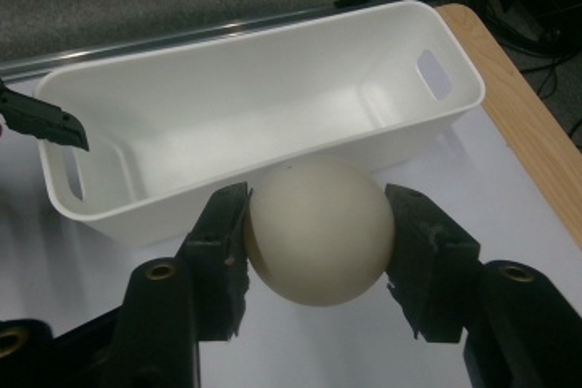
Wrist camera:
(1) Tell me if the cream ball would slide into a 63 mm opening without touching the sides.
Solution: Yes
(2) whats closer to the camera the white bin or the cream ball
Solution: The cream ball
